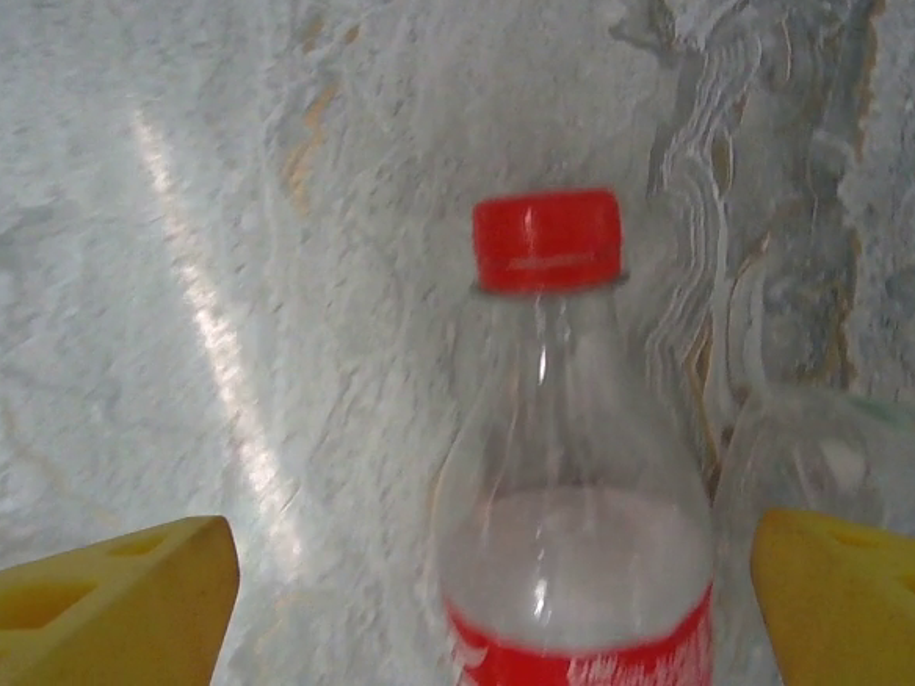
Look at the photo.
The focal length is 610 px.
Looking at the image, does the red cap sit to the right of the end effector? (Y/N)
Y

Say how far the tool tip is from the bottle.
23 mm

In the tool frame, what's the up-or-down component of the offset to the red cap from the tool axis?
up by 36 mm

